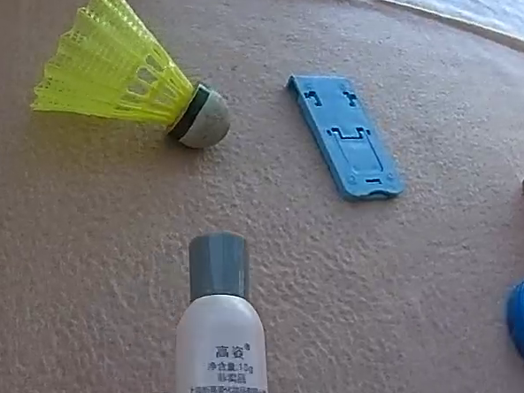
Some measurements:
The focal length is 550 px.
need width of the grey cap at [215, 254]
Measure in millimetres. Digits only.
14

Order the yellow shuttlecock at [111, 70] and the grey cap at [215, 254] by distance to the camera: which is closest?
grey cap

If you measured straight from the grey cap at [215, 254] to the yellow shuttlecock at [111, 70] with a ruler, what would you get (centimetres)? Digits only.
10.4

